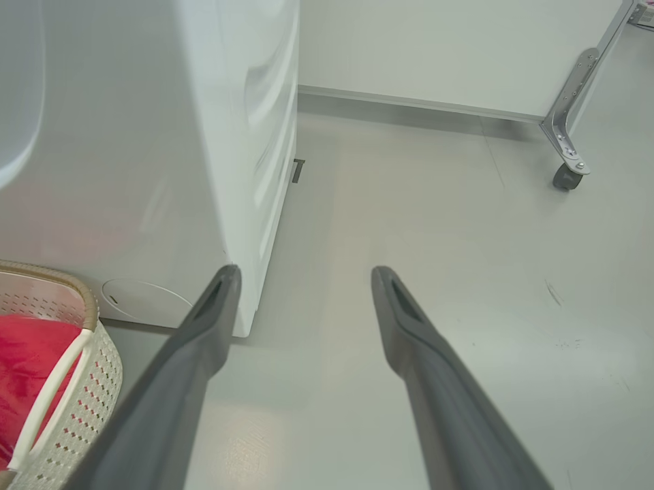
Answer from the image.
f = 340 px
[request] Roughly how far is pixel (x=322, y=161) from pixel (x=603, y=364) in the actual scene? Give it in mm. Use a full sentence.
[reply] Measured point to point, pixel (x=322, y=161) and pixel (x=603, y=364) are 611 mm apart.
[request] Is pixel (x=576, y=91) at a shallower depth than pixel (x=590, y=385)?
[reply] no
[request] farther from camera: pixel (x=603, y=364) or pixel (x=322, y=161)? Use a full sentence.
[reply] When pixel (x=603, y=364) and pixel (x=322, y=161) are compared by camera distance, the farther is pixel (x=322, y=161).
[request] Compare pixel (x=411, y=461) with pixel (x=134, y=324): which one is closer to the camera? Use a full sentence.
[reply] The nearer to the camera, of pixel (x=411, y=461) and pixel (x=134, y=324), is pixel (x=411, y=461).
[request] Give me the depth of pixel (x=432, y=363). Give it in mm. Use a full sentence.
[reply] The camera sees pixel (x=432, y=363) at a depth of 76 mm.
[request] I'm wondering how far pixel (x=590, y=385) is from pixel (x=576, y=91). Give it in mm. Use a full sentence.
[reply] The distance of pixel (x=576, y=91) from pixel (x=590, y=385) is about 654 mm.
